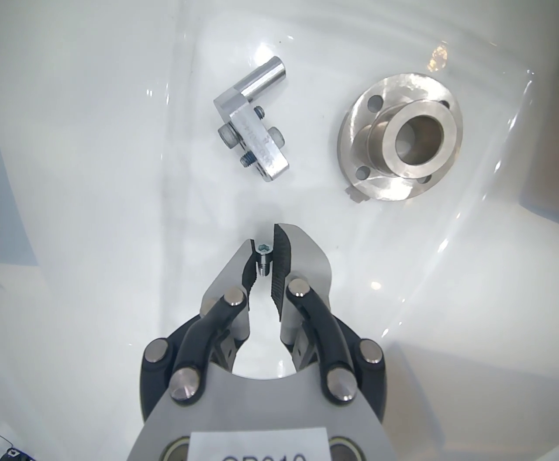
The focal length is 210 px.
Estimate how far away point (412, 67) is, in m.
0.12
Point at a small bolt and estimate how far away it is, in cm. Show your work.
Pixel: (264, 250)
Opposite edges: (264, 244), (264, 276)
Apparent size = 276 − 244 = 32 px
True size ≈ 1.8 cm
Distance from the camera = focal length × true size / apparent size = 210 × 1.8 / 32 = 11.8 cm
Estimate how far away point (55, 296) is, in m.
0.17
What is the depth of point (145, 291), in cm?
17.0
